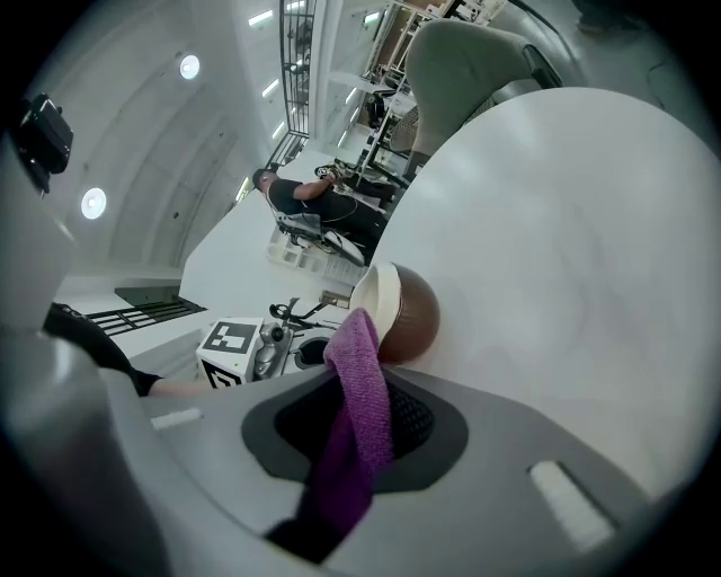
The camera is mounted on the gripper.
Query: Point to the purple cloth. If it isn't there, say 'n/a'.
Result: (357, 417)
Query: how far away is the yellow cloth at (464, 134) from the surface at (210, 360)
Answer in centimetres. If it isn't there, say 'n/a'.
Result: n/a
